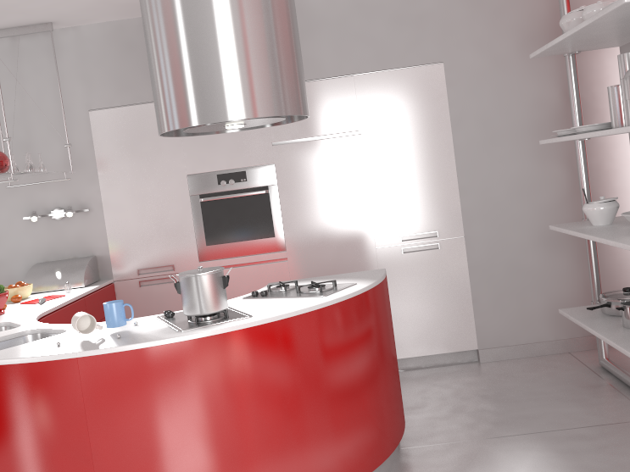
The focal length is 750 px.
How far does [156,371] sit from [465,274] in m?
2.82

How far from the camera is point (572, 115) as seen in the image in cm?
452

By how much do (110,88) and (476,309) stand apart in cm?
288

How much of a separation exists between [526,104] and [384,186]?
1082 millimetres

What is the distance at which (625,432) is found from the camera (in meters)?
3.59

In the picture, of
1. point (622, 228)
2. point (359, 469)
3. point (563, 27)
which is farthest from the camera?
point (563, 27)

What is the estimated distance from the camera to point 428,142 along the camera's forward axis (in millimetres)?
4999

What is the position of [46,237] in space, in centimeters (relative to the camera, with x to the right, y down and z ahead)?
(-183, 1, 513)

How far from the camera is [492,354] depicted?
16.7 feet

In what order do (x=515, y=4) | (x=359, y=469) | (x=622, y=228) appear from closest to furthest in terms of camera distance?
1. (x=359, y=469)
2. (x=622, y=228)
3. (x=515, y=4)

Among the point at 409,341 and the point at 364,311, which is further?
the point at 409,341

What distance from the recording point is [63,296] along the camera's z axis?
4485 mm

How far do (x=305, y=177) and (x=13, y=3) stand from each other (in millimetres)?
2061

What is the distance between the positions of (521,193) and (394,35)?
53.2 inches

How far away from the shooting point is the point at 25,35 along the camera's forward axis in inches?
198

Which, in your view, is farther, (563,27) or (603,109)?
(603,109)

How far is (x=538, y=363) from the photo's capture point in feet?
16.2

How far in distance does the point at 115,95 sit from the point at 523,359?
10.7 ft

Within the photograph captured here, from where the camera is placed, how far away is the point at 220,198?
16.5 ft

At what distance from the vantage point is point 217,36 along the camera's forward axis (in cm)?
286

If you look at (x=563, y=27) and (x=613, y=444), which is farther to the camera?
(x=563, y=27)

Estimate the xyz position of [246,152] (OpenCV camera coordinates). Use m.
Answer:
(-0.46, -0.56, 5.04)

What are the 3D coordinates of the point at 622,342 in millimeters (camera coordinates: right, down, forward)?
(1475, 512, 3619)
